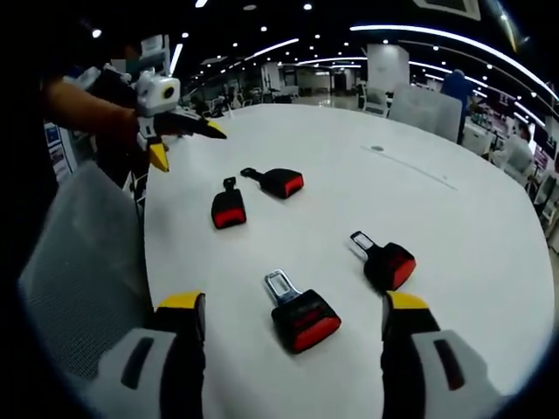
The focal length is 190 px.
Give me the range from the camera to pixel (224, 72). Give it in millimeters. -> 4618mm
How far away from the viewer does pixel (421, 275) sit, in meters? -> 0.168m
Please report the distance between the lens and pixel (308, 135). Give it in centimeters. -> 58.4cm
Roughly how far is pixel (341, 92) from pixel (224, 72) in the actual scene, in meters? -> 3.990m
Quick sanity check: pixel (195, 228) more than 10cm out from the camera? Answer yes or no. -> yes
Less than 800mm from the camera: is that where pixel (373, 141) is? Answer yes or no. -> yes
